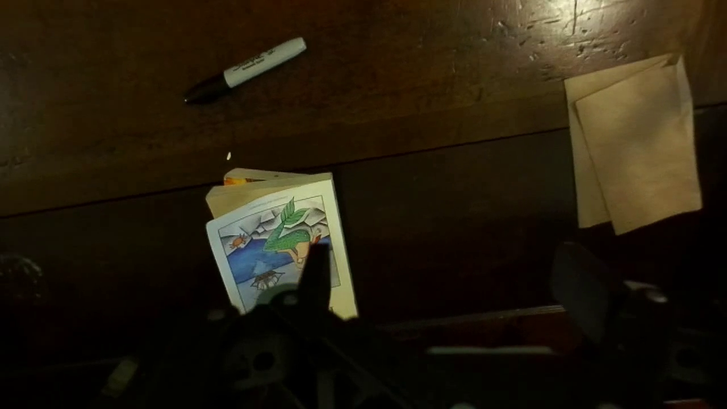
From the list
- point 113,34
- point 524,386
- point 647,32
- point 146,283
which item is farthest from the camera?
point 146,283

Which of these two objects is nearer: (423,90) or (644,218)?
(423,90)

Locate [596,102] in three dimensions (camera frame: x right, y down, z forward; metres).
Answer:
(0.232, -0.105, 0.419)

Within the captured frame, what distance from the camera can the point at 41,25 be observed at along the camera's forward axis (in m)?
0.429

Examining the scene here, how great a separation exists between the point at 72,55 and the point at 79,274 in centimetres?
26.4

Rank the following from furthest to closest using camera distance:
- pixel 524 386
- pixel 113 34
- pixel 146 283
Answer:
1. pixel 146 283
2. pixel 113 34
3. pixel 524 386

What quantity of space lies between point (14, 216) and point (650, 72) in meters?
0.715

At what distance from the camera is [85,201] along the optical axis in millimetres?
485

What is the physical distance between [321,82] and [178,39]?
15.1cm

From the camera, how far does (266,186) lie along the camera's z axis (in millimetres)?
433

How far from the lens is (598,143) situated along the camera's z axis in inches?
17.11

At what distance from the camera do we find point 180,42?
42.5 cm

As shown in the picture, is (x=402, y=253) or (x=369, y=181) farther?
(x=402, y=253)

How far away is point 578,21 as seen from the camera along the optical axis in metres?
0.393

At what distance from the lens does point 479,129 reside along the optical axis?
0.435 meters

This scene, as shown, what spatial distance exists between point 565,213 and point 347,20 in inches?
12.32

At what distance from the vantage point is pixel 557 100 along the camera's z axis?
0.421 metres

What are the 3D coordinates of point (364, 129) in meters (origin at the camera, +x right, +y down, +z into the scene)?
(-0.001, -0.082, 0.440)

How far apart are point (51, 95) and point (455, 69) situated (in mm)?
429

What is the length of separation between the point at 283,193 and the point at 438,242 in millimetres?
189

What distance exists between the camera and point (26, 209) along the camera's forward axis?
0.494 m

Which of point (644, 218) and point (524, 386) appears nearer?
point (524, 386)

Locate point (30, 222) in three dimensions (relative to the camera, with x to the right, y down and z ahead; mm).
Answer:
(-400, 18, 497)
